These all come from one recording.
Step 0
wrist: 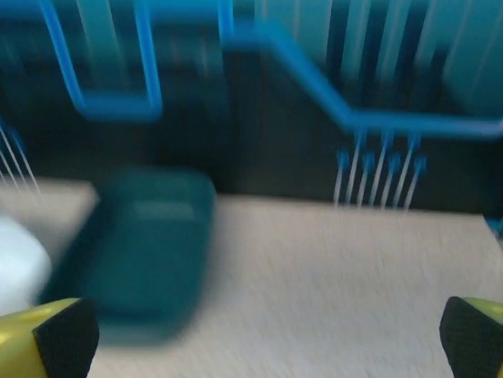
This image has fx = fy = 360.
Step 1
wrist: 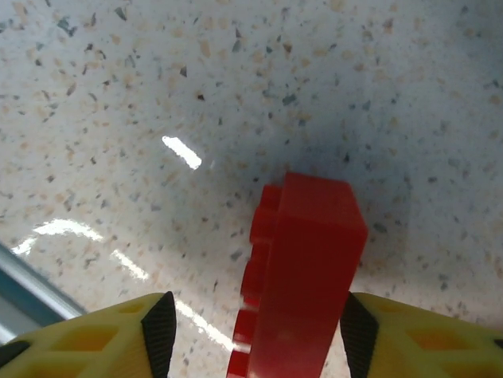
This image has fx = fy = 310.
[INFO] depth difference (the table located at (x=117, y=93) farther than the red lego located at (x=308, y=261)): 1 inch.
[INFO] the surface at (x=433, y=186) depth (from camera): 3 inches.
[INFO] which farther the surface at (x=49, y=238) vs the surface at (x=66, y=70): The surface at (x=49, y=238).
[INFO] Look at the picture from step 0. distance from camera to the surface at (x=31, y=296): 15 inches.
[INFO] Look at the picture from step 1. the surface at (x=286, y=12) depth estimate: 3 inches.
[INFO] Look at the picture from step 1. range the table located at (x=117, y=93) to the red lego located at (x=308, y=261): 3 inches.
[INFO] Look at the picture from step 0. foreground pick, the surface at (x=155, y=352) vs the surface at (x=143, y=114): The surface at (x=155, y=352).
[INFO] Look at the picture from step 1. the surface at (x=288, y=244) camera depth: 3 inches.
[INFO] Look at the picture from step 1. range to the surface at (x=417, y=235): 4 inches.
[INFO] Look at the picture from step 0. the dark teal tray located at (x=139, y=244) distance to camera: 19 inches.
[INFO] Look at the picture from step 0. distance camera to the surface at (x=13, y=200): 23 inches.
